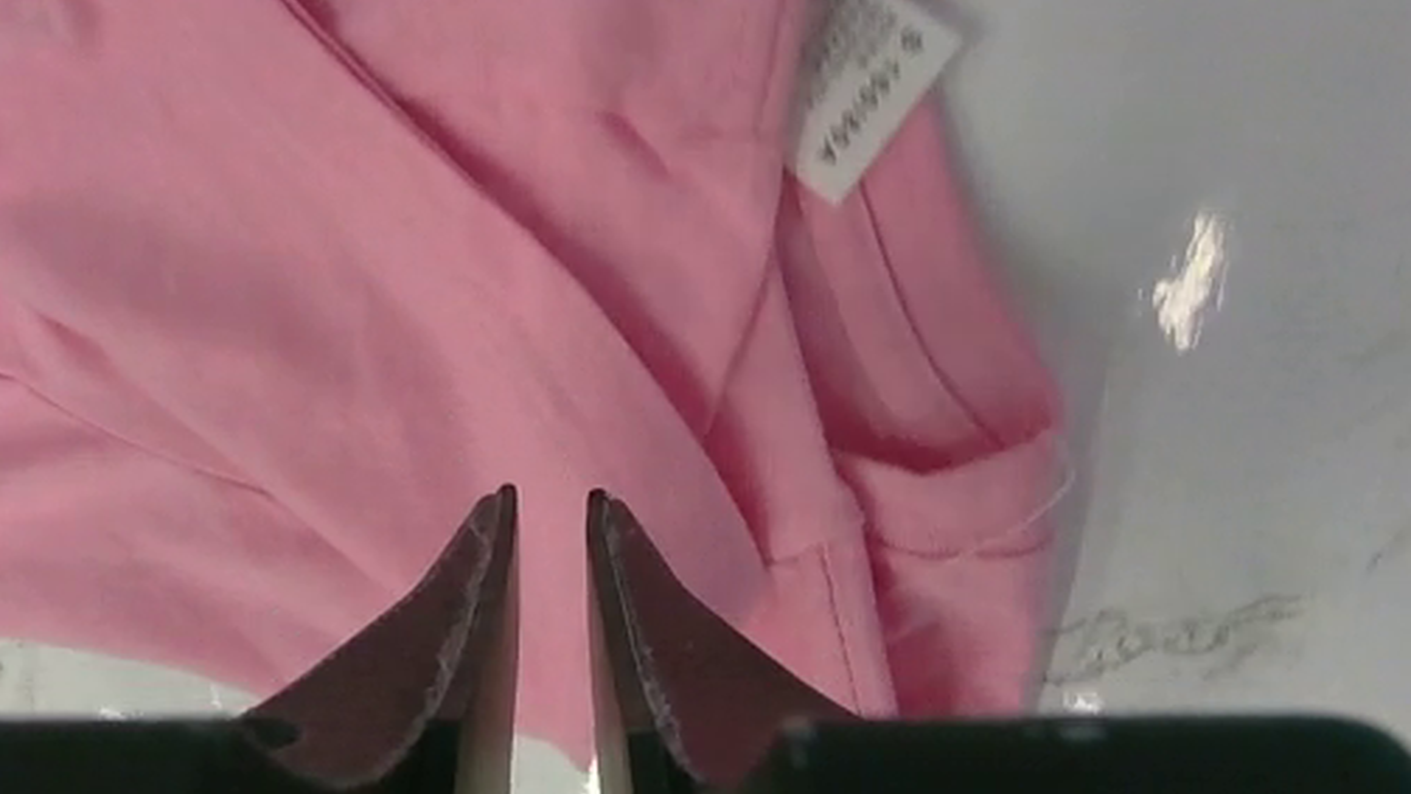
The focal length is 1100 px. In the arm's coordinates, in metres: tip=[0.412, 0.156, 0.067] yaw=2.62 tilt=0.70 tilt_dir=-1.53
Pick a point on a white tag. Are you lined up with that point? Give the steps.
White tag: pixel (876, 96)
Where the gripper would land if lowered straight down: (663, 418)
Offset right in the picture ≈ 0.031 m
Offset up in the picture ≈ 0.054 m
Picture right, in the arm's axes = (cos(yaw), sin(yaw)) = (cos(2.62), sin(2.62)) = (-0.867, 0.498)
Picture up, in the arm's axes = (-sin(yaw), cos(yaw)) = (-0.498, -0.867)
Move = offset right * picture right + offset up * picture up = 0.031 * (-0.867, 0.498) + 0.054 * (-0.498, -0.867) = (-0.054, -0.031) m
New position = tip + move = (0.412, 0.156) + (-0.054, -0.031) = (0.358, 0.125) m
Length of the move = sqrt((-0.054)^2 + (-0.031)^2) = 0.062 m
Lined up (within 0.02 m)? 0.062 >= 0.02, so no
